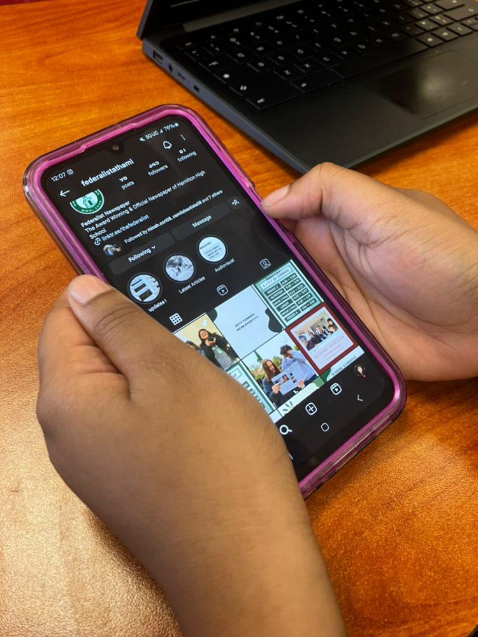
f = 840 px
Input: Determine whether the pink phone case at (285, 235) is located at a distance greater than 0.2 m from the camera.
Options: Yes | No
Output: Yes
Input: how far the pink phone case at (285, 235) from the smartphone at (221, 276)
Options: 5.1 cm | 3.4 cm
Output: 3.4 cm
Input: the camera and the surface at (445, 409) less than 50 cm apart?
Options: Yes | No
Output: Yes
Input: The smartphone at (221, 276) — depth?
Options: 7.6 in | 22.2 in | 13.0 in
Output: 13.0 in
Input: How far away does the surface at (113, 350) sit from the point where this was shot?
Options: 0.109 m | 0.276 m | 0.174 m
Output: 0.276 m
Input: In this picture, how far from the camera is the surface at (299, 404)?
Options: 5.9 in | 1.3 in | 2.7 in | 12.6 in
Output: 12.6 in
